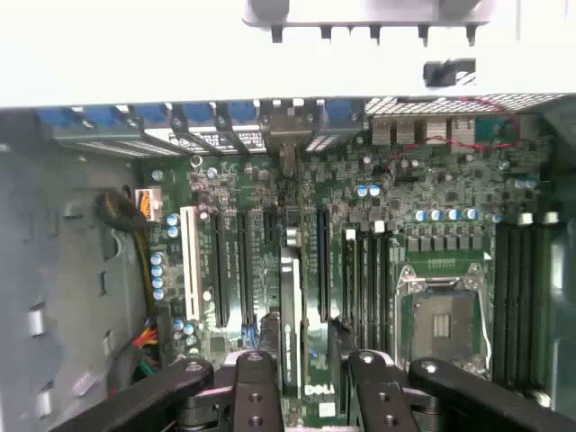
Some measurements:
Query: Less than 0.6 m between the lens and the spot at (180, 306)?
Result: Yes
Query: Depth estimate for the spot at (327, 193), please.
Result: 0.276 m
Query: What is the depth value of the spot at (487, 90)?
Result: 0.125 m
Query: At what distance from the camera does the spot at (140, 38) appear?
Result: 0.120 m
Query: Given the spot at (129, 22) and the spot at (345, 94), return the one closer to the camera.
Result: The spot at (345, 94)
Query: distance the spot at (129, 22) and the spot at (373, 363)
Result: 0.303 m
